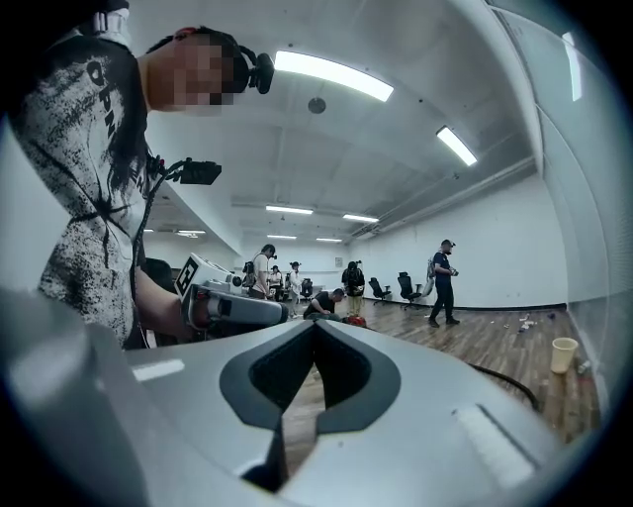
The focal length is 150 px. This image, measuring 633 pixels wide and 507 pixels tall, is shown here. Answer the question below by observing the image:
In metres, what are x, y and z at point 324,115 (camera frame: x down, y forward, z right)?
(-2.223, 2.003, 0.131)

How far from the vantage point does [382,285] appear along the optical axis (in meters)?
5.663

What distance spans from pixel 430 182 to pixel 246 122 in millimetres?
4509

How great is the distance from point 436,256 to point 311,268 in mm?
4323

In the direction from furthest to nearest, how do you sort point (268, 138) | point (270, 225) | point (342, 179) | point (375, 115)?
point (270, 225) → point (342, 179) → point (268, 138) → point (375, 115)

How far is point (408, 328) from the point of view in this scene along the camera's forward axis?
251.8 cm

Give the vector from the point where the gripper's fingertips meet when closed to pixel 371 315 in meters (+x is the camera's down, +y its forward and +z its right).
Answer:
(1.772, 3.684, 1.502)

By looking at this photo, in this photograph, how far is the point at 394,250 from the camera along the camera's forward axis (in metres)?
5.160

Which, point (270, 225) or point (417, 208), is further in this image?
point (270, 225)

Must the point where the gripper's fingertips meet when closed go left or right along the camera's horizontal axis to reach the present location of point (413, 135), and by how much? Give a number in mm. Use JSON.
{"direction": "right", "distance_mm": 1859}

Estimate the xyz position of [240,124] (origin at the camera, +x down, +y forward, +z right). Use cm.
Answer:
(-215.4, 197.5, -131.4)

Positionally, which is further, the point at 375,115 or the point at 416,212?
the point at 416,212

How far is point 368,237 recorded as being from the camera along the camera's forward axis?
6.328 m

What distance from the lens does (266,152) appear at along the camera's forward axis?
2.678 metres

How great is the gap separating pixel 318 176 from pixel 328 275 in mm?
3820

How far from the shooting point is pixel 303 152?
275.9cm

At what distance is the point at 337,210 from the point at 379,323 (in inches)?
142.27

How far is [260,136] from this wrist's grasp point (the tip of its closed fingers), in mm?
3229

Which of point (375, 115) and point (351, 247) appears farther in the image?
point (351, 247)

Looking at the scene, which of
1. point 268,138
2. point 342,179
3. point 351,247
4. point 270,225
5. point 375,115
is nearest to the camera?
point 375,115

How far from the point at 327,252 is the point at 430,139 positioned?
5.027m

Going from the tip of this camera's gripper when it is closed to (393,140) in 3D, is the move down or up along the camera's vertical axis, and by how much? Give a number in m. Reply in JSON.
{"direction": "up", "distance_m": 2.176}

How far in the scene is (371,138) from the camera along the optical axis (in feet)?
7.830

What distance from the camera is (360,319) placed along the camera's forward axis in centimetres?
223.0

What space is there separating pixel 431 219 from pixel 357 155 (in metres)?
2.961

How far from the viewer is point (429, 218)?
3.860 metres

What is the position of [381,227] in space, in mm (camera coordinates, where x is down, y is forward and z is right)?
(-799, 5221, 2359)
